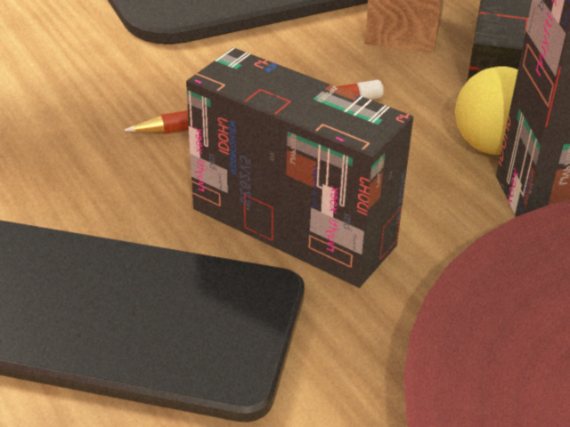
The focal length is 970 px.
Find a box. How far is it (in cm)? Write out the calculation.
Location: (297, 163)
Endpoints: (188, 126), (401, 207)
Apparent span = sqrt((401 - 188)^2 + (207 - 126)^2) = 228 px
Actual span: about 9.0 cm
Depth = focal length * actual span / apparent span = 970 * 9.0 / 228 = 38.3 cm
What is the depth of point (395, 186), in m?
0.370
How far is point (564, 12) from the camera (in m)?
0.350
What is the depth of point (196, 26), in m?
0.514
